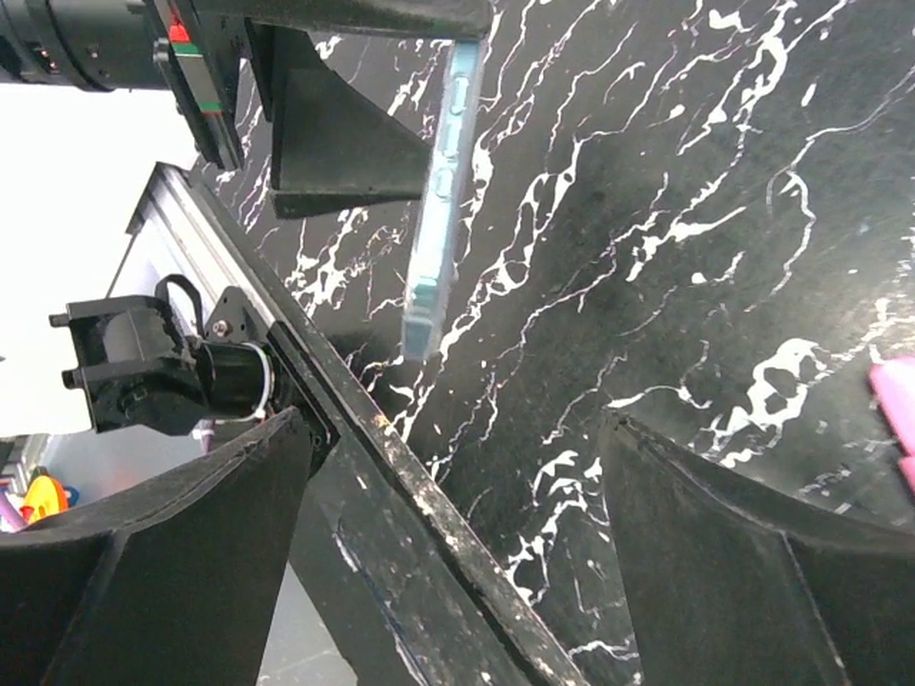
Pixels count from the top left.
fingertips to the phone at <431, 275> along approach axis: 0.027m
the phone at <431, 275> sideways distance from gripper: 0.006m to the left
